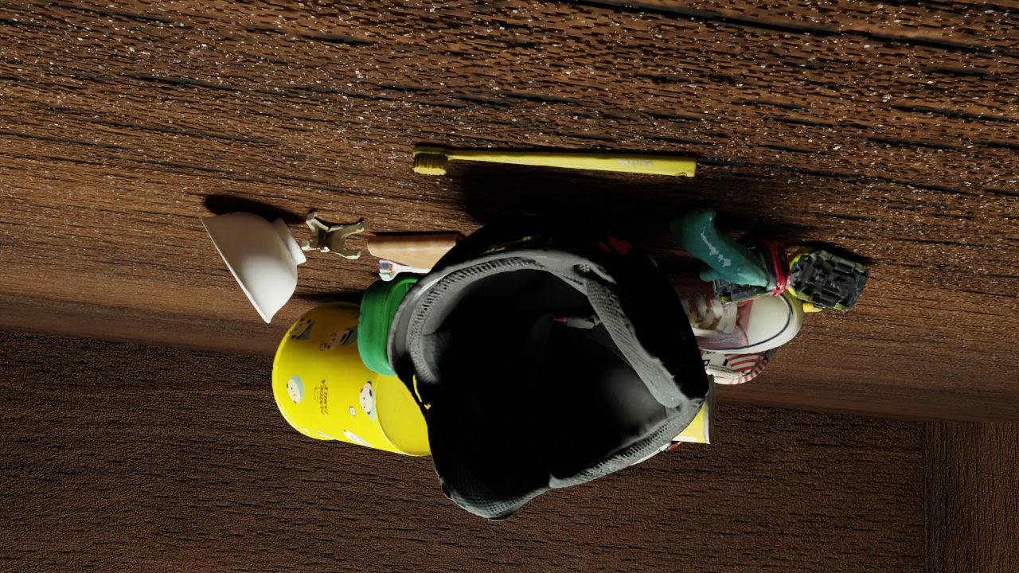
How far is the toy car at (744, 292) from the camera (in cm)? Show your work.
Edge pixels: (713, 281), (790, 280)
True span ≈ 7.0 cm
Apparent span = sqrt((790 - 713)^2 + (281 - 280)^2) = 77 px
Focal length ≈ 730 px
Distance from the camera = focal length * true span / apparent span = 730 * 7.0 / 77 = 66.4 cm
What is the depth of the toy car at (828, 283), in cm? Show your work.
Edge pixels: (790, 279), (867, 279)
True span ≈ 7.0 cm
Apparent span = 867 - 790 = 77 px
Distance from the camera = focal length * true span / apparent span = 730 * 7.0 / 77 = 66.4 cm
